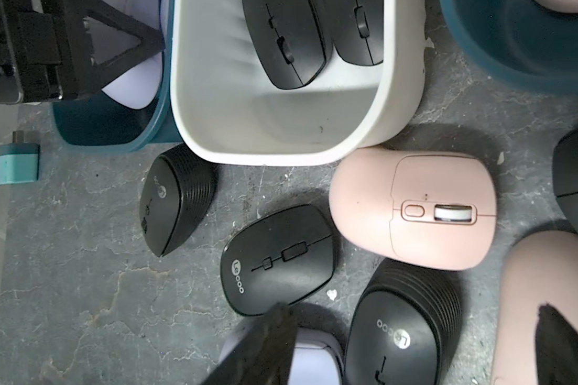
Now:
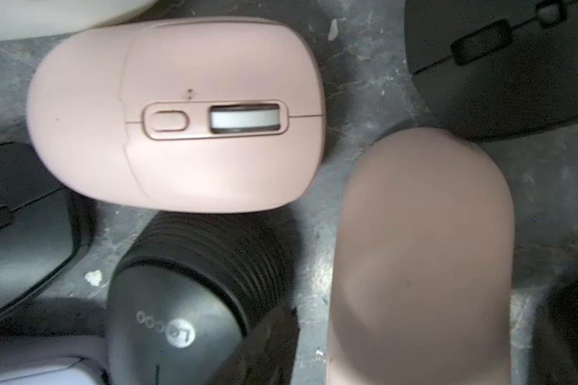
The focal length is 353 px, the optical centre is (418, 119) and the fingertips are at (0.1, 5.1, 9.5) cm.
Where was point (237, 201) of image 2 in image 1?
[442, 262]
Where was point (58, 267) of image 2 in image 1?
[323, 283]
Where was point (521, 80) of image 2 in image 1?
out of view
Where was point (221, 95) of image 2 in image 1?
[442, 198]
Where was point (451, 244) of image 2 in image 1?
out of view
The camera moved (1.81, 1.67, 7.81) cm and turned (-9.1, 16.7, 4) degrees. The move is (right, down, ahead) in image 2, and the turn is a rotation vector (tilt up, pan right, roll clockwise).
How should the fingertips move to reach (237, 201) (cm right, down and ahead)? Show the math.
In image 1: (442, 262)
Lens distortion: small
With the camera's turn undone = (442, 262) rotated by (9.1, -16.7, -4) degrees = (347, 204)
Disparity in x = 347 − 237 = 110 px
Pixels from centre = 347 − 418 = -71 px
Depth = (focal length × move right − pixels from centre × move ahead) ÷ disparity = (353 × 1.81 − (-71) × 7.81) ÷ 110 = (638.93 − (-554.51)) ÷ 110 = 1193.44 ÷ 110 = 10.8 cm
Right of the camera ≈ -5.5 cm
Down from the camera ≈ 2.3 cm
Offset = (right, down, depth) − fingertips = (-5.5, 2.3, 10.8) − (0.1, 5.1, 9.5) = (-5.6, -2.8, 1.3) cm
Between the fingers? no
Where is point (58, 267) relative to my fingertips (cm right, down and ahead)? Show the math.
In image 1: (323, 283)
Lens distortion: small
With the camera's turn undone = (323, 283) rotated by (9.1, -16.7, -4) degrees = (221, 244)
Disparity in x = 221 − 58 = 163 px
Pixels from centre = 221 − 418 = -197 px
Depth = (focal length × move right − pixels from centre × move ahead) ÷ disparity = (353 × 1.81 − (-197) × 7.81) ÷ 163 = (638.93 − (-1538.57)) ÷ 163 = 2177.5 ÷ 163 = 13.4 cm
Right of the camera ≈ -13.7 cm
Down from the camera ≈ 5.3 cm
Offset = (right, down, depth) − fingertips = (-13.7, 5.3, 13.4) − (0.1, 5.1, 9.5) = (-13.8, 0.2, 3.9) cm
Between the fingers? no
